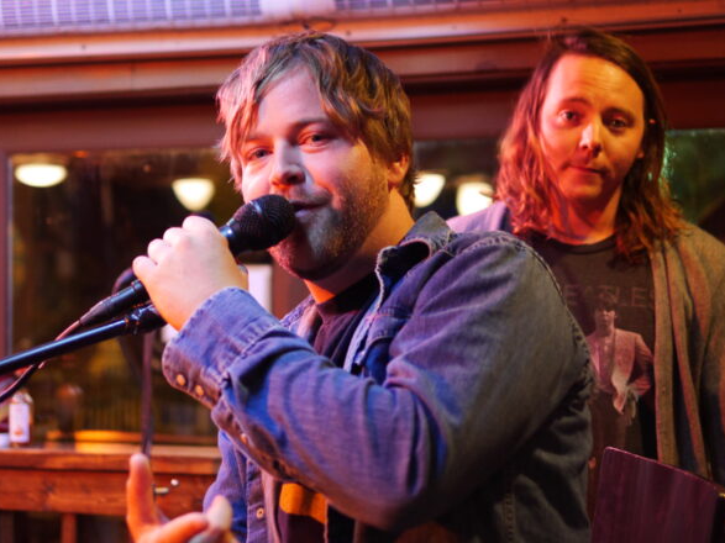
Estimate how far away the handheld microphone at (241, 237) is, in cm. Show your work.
Opposite edges: (71, 328), (295, 216)
Actual size parallel to the image plane ≈ 23.4 cm
Size in pixels = √((295 − 71)² + (328 − 216)²) = 250 px
Focal length ≈ 1370 px
Depth = focal length × actual size ÷ size in pixels = 1370 × 23.4 ÷ 250 = 128.2 cm
